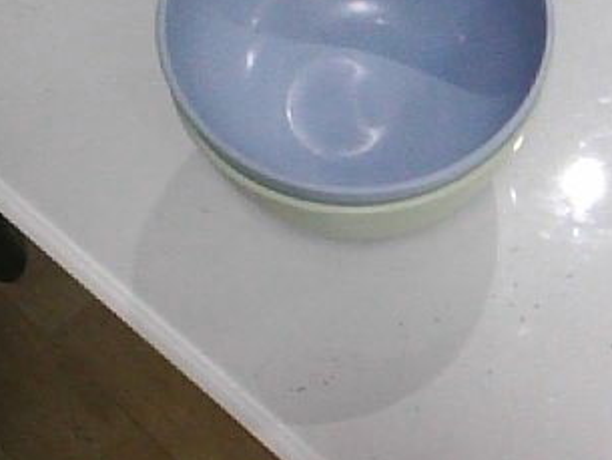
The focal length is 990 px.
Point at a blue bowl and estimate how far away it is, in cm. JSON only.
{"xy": [358, 27], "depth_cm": 39.8}
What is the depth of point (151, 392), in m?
1.187
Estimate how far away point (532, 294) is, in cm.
37.4
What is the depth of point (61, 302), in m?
1.238
